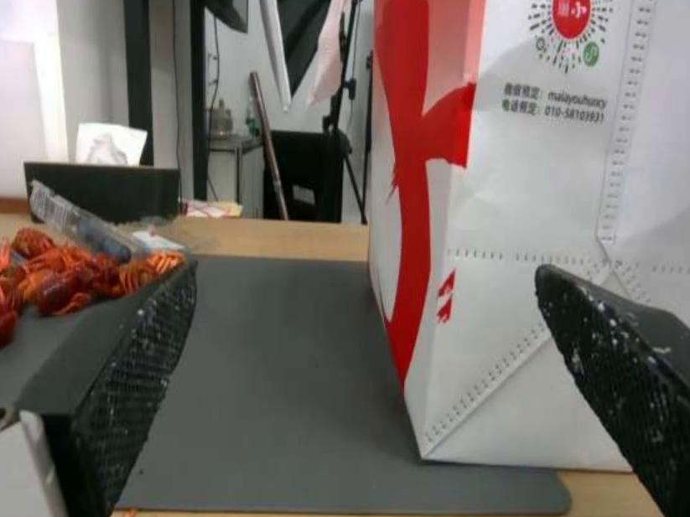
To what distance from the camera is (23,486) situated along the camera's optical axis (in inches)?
2.30

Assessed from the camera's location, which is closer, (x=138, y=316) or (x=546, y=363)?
(x=138, y=316)

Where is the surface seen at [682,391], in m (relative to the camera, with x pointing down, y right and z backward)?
(0.018, 0.061, -0.074)

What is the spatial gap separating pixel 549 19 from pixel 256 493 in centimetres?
23.3

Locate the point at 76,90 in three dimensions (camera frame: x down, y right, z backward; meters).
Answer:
(-0.257, -0.547, -0.795)

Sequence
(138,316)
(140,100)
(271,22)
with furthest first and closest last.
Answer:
1. (271,22)
2. (140,100)
3. (138,316)

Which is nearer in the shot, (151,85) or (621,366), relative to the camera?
(621,366)

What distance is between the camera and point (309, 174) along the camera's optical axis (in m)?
2.749

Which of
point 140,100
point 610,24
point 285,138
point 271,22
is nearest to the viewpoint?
point 610,24

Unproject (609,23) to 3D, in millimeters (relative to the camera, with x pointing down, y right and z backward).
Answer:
(-85, 127, -196)

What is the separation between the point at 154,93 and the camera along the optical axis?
1.009m

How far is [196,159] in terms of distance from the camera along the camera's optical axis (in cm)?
140.4

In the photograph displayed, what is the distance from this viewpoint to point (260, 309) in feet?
1.423

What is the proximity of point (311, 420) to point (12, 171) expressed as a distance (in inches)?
30.93

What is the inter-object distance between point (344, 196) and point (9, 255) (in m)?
2.309

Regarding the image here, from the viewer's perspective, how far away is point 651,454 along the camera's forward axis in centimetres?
8.2

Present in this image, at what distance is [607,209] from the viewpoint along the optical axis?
0.211 metres

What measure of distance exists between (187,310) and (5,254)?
46.8cm

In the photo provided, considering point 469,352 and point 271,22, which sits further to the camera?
point 271,22

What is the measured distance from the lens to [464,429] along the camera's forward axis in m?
0.228

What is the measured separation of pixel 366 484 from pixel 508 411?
3.30 inches

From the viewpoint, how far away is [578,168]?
0.207 metres

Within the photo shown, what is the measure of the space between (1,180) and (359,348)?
2.553 ft
